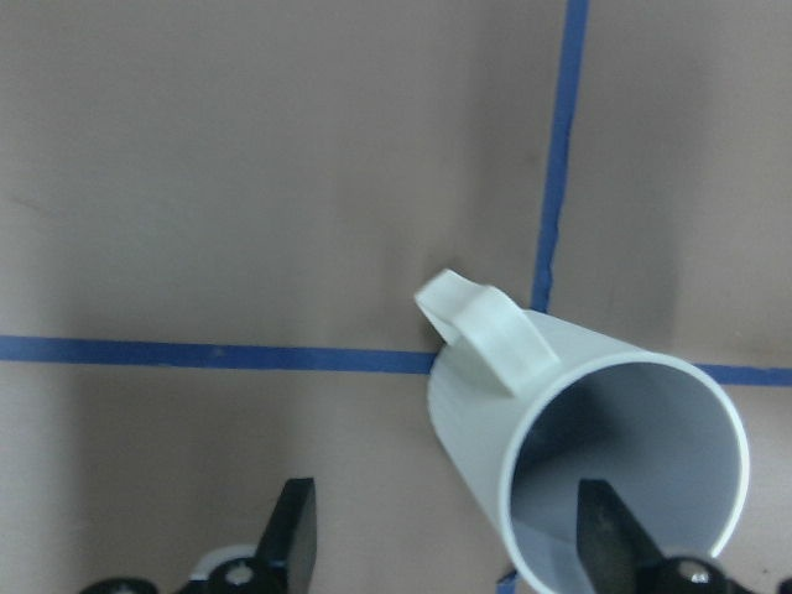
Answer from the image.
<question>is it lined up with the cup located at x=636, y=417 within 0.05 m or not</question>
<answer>No</answer>
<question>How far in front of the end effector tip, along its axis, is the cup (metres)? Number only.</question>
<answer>0.065</answer>
